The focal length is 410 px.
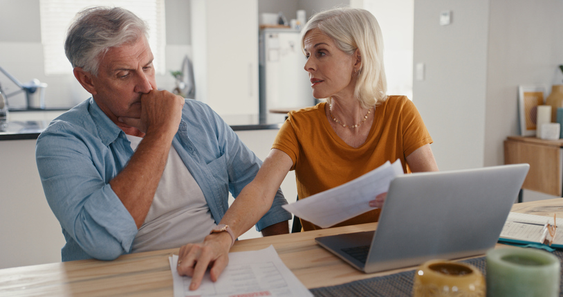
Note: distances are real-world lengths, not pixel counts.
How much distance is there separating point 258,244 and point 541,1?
9.77 feet

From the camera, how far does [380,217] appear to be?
2.16ft

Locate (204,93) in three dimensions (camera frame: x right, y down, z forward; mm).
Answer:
(-898, -636, 4781)

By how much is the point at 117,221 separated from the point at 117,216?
12 mm

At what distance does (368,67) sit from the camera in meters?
1.33

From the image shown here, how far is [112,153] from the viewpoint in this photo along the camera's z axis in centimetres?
115

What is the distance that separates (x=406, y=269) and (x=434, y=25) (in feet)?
9.37

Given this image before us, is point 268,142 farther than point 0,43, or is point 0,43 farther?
point 0,43

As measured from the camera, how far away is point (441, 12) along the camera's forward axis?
10.2 ft

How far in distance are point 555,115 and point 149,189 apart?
2.83m

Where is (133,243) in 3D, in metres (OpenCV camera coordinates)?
(-0.41, 0.26, 1.14)

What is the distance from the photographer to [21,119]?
399 centimetres

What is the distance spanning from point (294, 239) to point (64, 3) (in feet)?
16.2

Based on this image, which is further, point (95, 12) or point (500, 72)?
point (500, 72)

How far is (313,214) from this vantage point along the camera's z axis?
2.60ft

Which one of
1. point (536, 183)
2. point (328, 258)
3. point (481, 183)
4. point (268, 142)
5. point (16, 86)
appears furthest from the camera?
point (16, 86)

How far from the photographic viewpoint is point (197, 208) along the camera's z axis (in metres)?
1.21

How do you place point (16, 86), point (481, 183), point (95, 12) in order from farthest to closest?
point (16, 86) → point (95, 12) → point (481, 183)

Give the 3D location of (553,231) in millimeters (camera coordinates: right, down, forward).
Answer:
(604, 184, 911)

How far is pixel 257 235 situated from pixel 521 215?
1487 mm

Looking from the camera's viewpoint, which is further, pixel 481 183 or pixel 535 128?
pixel 535 128

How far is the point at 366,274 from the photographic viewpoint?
0.73 meters

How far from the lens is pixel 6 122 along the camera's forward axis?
232 centimetres
